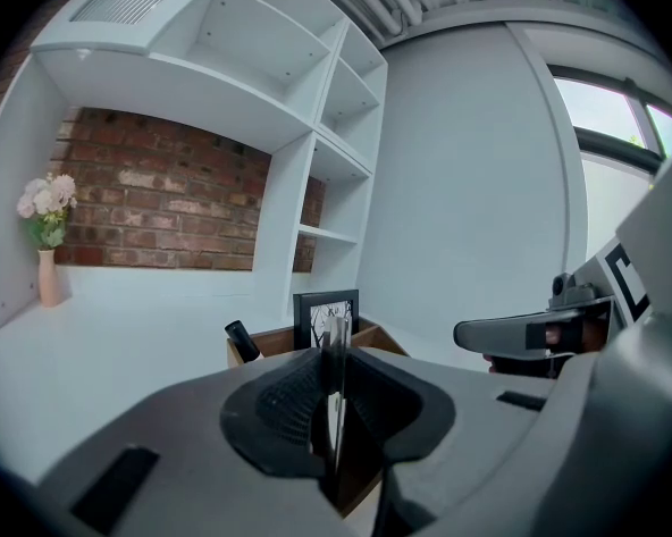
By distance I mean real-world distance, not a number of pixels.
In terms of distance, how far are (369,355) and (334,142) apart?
1.705ft

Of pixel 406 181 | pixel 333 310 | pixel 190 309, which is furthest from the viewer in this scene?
pixel 406 181

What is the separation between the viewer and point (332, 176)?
0.622 metres

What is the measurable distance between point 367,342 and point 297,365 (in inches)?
6.79

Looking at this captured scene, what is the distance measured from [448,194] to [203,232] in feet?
3.267

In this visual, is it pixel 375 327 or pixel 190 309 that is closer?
pixel 375 327

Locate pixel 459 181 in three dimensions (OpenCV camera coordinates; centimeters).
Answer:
(55.6, -39.1, 62.8)

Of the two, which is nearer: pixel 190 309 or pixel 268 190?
pixel 190 309

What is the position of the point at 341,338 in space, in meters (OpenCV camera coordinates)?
(0.003, 0.040, 0.094)

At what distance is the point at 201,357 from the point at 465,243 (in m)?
0.912

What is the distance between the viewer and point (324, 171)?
0.589 metres

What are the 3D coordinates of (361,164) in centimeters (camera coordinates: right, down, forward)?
(8.7, -35.1, 52.0)

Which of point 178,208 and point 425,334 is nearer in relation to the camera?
point 178,208

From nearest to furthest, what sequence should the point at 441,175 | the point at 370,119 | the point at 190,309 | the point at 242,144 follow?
the point at 190,309 < the point at 242,144 < the point at 370,119 < the point at 441,175

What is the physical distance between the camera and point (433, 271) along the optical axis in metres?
0.717

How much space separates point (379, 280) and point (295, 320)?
0.764 metres

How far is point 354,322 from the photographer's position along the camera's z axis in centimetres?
26.1

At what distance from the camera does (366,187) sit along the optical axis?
0.576 meters

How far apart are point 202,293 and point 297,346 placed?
0.468 meters

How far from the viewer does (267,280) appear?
48.1 cm

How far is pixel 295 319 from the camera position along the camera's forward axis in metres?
0.190

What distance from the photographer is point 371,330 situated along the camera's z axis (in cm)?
23.2

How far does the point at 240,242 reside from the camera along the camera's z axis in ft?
1.913
